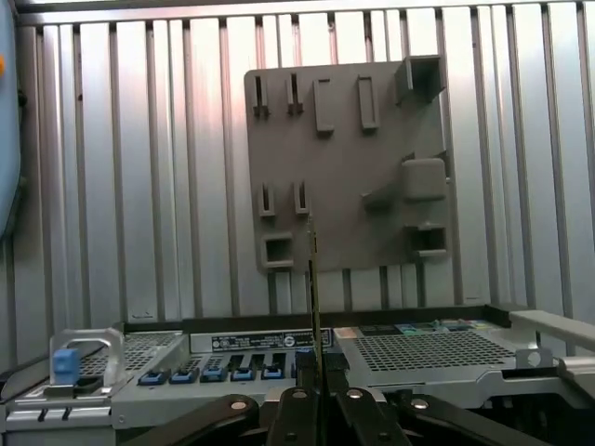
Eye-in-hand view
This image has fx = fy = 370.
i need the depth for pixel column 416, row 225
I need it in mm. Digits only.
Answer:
365
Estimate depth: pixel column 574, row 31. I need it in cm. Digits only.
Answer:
40.5
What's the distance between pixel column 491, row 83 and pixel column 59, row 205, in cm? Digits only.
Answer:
48.8
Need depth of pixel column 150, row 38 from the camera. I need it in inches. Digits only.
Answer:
15.9
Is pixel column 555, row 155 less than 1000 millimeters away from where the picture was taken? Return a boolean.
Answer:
True
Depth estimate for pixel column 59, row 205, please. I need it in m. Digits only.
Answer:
0.389
